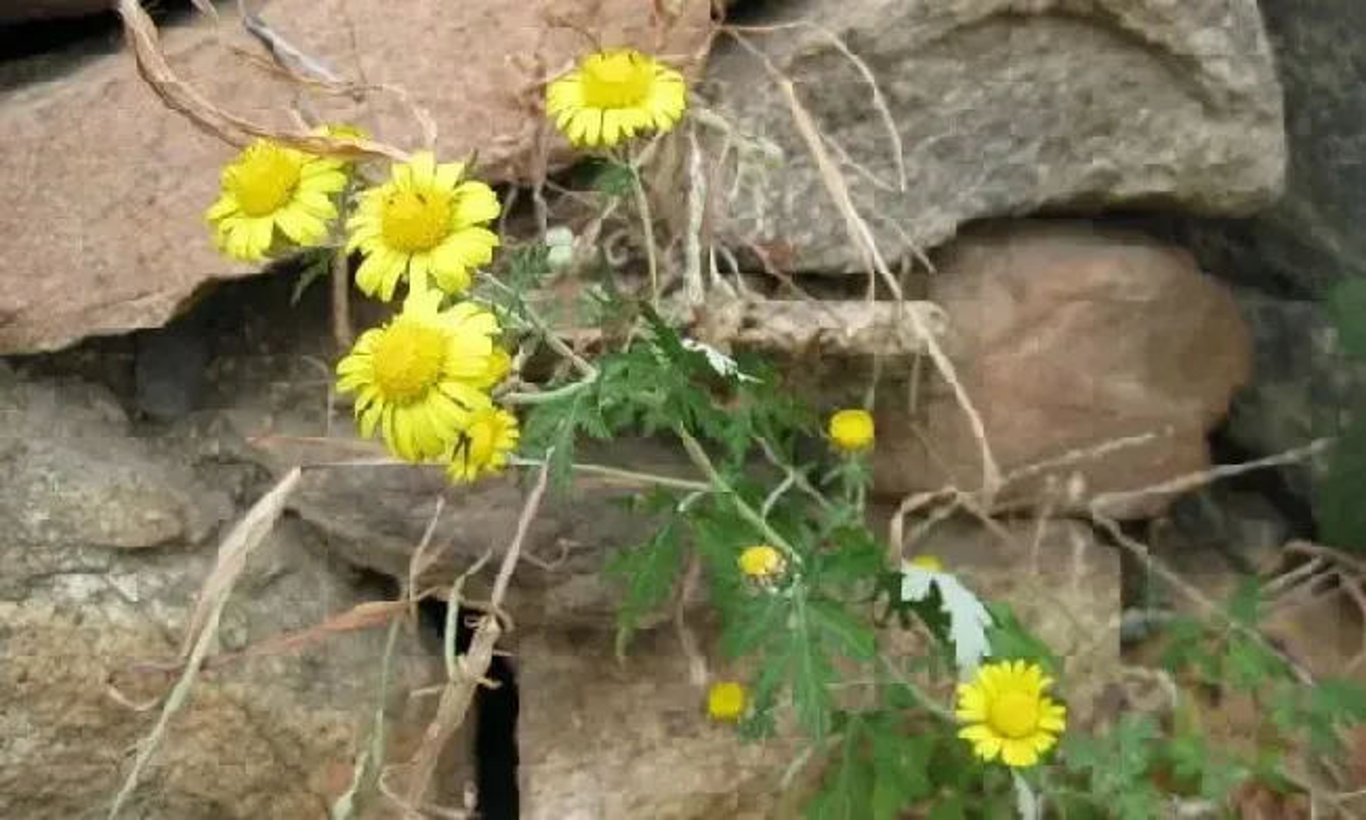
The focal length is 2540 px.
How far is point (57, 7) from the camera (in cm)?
77.0
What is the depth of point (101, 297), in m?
0.732
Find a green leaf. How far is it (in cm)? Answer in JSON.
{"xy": [646, 577], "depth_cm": 66.6}
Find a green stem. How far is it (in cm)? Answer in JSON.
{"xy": [732, 493], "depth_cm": 66.7}
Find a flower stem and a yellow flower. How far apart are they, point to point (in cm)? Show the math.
Flower stem: at (627, 476), depth: about 67.6 cm
Yellow flower: at (421, 375), depth: about 57.3 cm
Offset in the image plane: about 5.1 cm
Depth offset = 67.6 - 57.3 = 10.3 cm
Distance = sqrt(offset in the image plane^2 + depth offset^2) = sqrt(5.1^2 + 10.3^2) = 11.5 cm
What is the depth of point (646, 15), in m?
0.736
